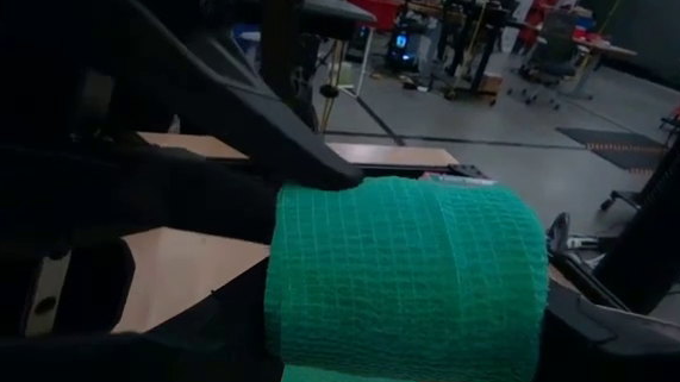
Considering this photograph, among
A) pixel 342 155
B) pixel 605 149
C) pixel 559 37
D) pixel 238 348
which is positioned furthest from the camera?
pixel 559 37

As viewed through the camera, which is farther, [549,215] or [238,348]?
[549,215]

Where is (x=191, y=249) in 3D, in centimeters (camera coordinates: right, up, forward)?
(-16.8, -6.6, 43.4)

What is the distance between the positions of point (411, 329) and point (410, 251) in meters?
0.014

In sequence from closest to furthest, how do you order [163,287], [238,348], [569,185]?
[238,348], [163,287], [569,185]

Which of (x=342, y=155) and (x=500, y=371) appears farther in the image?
(x=342, y=155)

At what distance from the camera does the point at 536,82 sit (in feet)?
16.994

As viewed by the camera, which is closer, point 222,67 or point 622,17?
point 222,67

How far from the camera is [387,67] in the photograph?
4.858m

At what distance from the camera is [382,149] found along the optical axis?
0.763 metres

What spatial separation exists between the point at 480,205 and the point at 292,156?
0.043 meters

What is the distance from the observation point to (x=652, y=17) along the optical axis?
4.685m

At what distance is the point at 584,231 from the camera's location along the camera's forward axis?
2.482 m

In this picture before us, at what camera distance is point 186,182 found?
0.097 meters

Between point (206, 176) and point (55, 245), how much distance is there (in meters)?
0.044

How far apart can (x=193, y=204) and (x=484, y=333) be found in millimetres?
73

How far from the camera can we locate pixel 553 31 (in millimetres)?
4887

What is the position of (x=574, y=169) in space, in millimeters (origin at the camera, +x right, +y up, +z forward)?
(2064, 188, 3369)

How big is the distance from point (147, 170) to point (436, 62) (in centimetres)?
504.8

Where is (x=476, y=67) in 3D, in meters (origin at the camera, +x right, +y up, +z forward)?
(1.651, 1.491, 4.654)

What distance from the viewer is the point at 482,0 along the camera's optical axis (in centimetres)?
412.4

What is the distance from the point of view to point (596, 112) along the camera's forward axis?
5.074m

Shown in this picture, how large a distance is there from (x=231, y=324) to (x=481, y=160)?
3322mm
